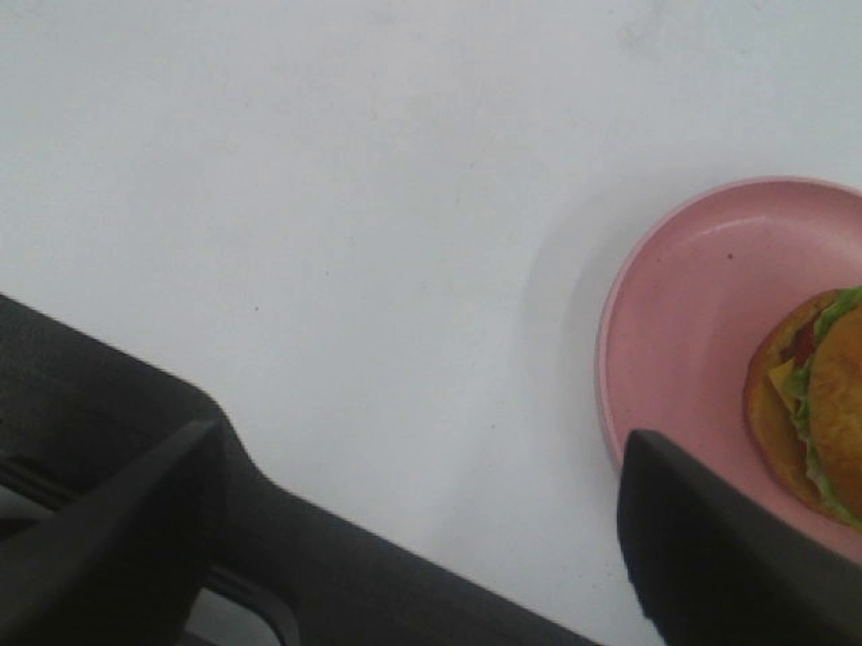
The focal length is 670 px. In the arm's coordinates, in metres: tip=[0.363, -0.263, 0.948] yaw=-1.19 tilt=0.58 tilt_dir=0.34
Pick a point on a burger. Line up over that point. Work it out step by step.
Burger: pixel (822, 411)
Going straight down, the gripper lands at: (407, 455)
Error right in the picture ~ 0.157 m
Error up in the picture ~ 0.019 m
Picture right, in the arm's axes = (cos(yaw), sin(yaw)) = (cos(-1.19), sin(-1.19)) = (0.372, -0.928)
Picture up, in the arm's axes = (-sin(yaw), cos(yaw)) = (0.928, 0.372)
Move = error right * picture right + error up * picture up = 0.157 * (0.372, -0.928) + 0.019 * (0.928, 0.372) = (0.076, -0.139) m
Target = tip + move = (0.363, -0.263) + (0.076, -0.139) = (0.439, -0.402) m
Length of the move = sqrt(0.076**2 + (-0.139)**2) = 0.158 m
Lined up before the move (within 0.02 m)? 0.158 >= 0.02, so no
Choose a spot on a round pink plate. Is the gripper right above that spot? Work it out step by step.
Round pink plate: pixel (674, 310)
Going straight down, the gripper lands at: (407, 455)
Error right in the picture ~ 0.131 m
Error up in the picture ~ 0.071 m
Picture right, in the arm's axes = (cos(yaw), sin(yaw)) = (cos(-1.19), sin(-1.19)) = (0.372, -0.928)
Picture up, in the arm's axes = (-sin(yaw), cos(yaw)) = (0.928, 0.372)
Move = error right * picture right + error up * picture up = 0.131 * (0.372, -0.928) + 0.071 * (0.928, 0.372) = (0.115, -0.095) m
Target = tip + move = (0.363, -0.263) + (0.115, -0.095) = (0.478, -0.358) m
Length of the move = sqrt(0.115**2 + (-0.095)**2) = 0.149 m
Lined up (within 0.02 m)? 0.149 >= 0.02, so no
